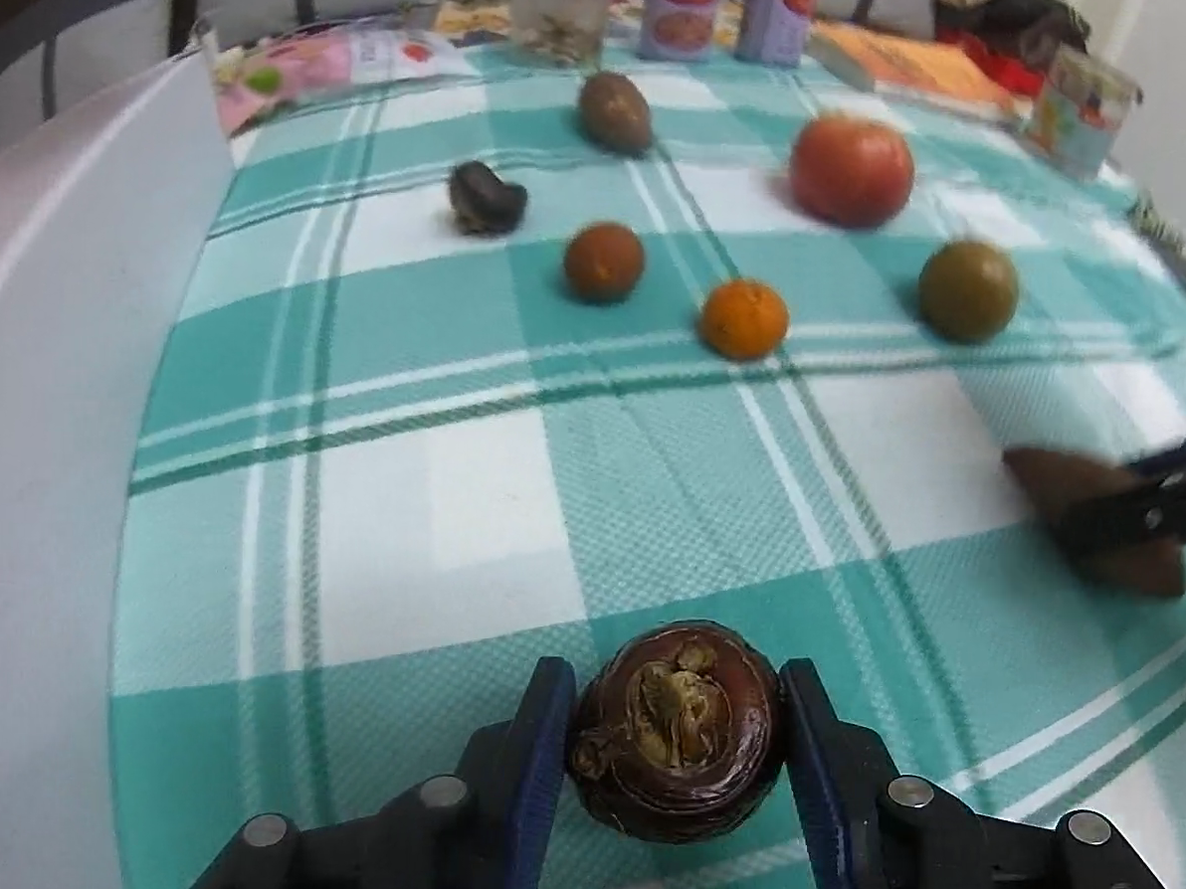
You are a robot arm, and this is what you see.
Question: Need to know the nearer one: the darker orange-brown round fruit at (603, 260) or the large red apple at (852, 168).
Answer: The darker orange-brown round fruit.

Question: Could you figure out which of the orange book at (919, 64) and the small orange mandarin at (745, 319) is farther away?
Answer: That would be the orange book.

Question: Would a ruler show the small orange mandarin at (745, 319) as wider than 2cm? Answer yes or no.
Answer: yes

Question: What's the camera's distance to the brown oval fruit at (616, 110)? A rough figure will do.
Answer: Close to 29cm.

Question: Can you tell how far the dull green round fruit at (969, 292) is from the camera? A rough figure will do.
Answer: 23cm or so.

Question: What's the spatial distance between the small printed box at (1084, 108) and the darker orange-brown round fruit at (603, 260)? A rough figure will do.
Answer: ~54cm

